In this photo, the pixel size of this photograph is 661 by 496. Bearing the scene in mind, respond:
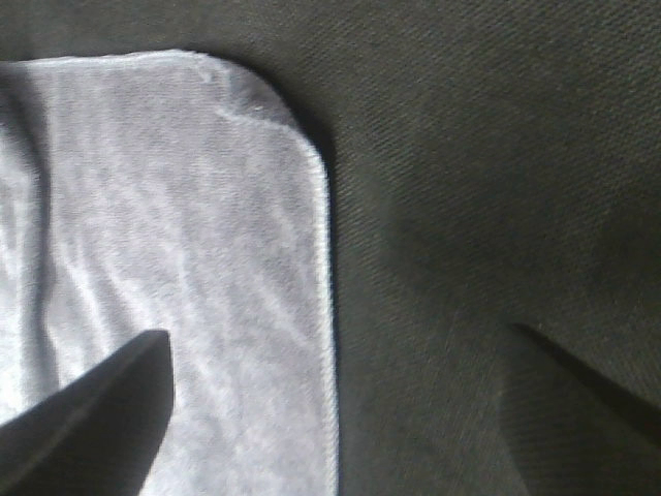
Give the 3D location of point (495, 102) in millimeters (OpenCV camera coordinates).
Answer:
(50, -39, 158)

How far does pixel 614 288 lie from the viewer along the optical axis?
153mm

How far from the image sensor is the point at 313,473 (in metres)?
0.217

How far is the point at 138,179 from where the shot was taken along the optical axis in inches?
9.10

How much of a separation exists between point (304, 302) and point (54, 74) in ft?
0.528

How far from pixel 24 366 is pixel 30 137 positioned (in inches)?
5.14

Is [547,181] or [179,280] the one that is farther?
[179,280]

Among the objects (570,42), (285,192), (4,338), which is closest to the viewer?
(570,42)

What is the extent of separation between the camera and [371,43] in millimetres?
173

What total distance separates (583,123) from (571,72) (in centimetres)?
1.5

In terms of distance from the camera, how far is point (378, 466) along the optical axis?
0.203 metres

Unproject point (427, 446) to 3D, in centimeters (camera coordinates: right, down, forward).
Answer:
(3.5, 8.0, 19.1)

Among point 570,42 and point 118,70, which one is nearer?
point 570,42

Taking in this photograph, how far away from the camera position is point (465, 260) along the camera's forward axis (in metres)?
0.172

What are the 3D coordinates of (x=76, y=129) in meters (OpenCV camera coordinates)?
(-0.118, -0.047, 0.244)

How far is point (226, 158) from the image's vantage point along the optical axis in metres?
0.208

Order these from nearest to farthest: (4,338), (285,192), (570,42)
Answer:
(570,42)
(285,192)
(4,338)

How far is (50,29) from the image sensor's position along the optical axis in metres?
0.240

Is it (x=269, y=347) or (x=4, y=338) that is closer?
(x=269, y=347)

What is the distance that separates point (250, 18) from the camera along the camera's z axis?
7.57 inches

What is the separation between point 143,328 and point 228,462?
2.92 inches

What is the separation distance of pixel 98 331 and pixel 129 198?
0.246ft

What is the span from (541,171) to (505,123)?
0.018m
